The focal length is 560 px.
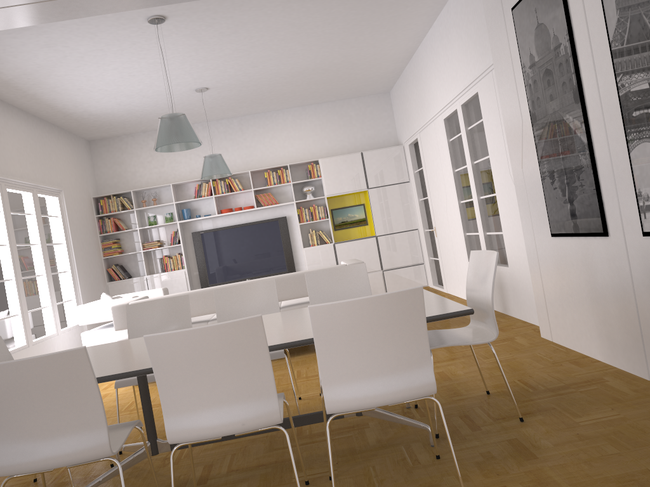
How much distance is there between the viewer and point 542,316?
15.6 feet

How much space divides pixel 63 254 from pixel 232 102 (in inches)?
133

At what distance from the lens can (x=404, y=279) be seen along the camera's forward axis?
9675 mm

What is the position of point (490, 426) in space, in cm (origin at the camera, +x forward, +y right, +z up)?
(309, 91, -107)

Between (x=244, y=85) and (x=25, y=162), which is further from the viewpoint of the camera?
(x=244, y=85)

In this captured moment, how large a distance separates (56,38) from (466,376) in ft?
15.8

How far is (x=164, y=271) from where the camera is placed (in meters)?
9.55

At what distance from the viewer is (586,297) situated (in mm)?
3953

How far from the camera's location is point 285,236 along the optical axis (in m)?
9.80

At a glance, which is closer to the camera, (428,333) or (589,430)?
(589,430)

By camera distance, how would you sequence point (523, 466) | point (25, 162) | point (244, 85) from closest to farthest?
point (523, 466) < point (25, 162) < point (244, 85)

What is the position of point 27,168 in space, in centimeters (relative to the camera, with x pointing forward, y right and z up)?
(728, -385, 81)

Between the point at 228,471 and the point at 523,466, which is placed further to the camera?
the point at 228,471

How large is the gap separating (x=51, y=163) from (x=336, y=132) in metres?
4.64

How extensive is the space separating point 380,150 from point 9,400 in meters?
8.05

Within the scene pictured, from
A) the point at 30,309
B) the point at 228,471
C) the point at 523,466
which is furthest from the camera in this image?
the point at 30,309

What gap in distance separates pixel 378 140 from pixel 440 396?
6888 millimetres

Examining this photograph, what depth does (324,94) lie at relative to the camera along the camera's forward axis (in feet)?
31.0

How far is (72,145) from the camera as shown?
899 cm

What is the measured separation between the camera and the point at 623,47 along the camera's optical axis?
3.03 metres

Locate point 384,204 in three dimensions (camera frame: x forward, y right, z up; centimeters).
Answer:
(968, 103, 47)

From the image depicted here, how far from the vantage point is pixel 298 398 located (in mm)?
4276

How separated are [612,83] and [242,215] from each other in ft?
24.1
